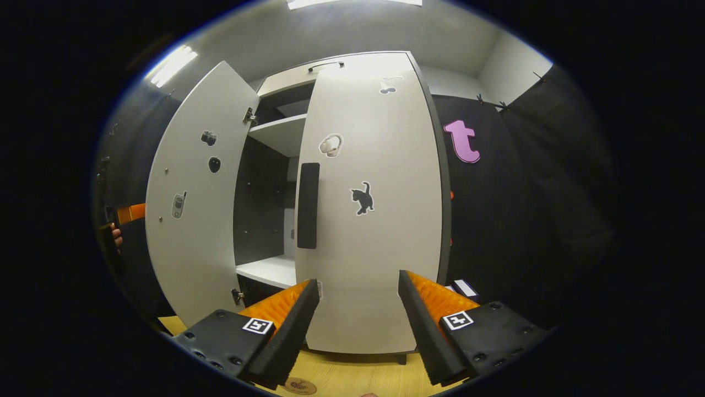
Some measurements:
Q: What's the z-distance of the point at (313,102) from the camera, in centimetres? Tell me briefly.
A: Roughly 34.9 cm from the viewpoint.
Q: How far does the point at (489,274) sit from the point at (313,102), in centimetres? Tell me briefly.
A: It's about 107.5 cm.
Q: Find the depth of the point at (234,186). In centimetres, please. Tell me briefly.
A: 40.6 cm from the camera.
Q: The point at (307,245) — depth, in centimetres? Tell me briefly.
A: Estimated at 25.0 cm.
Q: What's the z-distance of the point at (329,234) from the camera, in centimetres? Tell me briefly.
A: Depth: 29.3 cm.
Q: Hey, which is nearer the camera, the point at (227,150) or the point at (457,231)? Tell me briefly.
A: Going with the point at (227,150).
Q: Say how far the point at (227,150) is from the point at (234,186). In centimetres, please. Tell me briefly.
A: They're about 11.6 cm apart.
